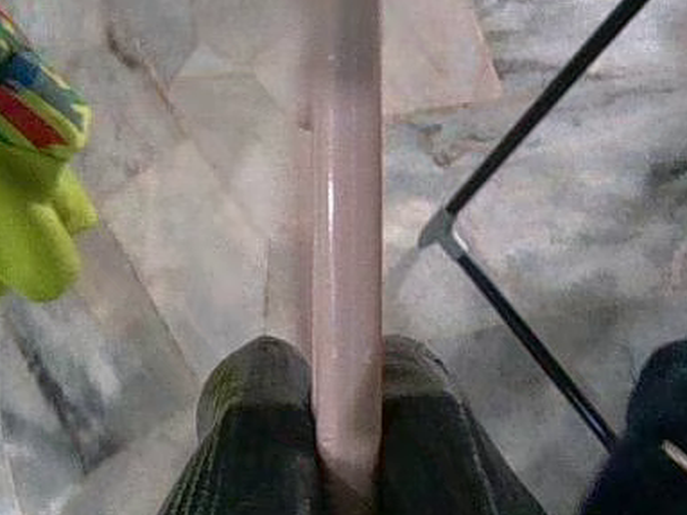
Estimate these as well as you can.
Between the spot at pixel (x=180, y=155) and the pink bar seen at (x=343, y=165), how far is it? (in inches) 31.9 inches
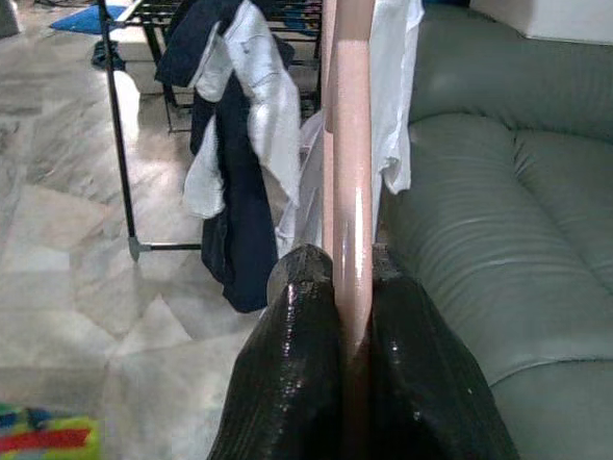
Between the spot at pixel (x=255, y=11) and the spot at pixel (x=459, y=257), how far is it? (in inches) 16.3 inches
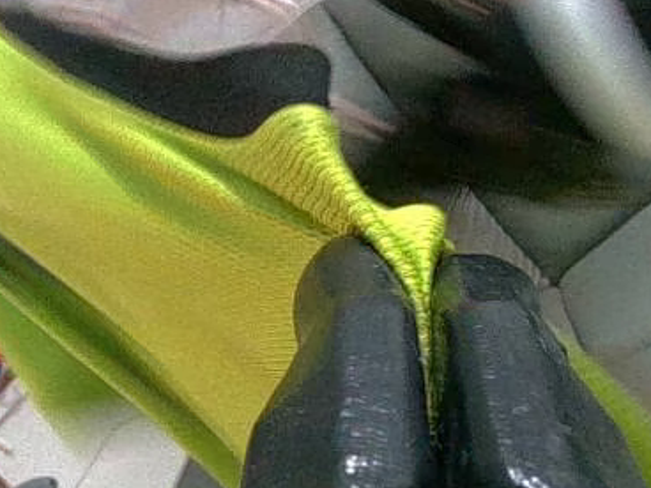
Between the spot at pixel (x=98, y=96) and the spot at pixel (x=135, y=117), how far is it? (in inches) 0.5 inches
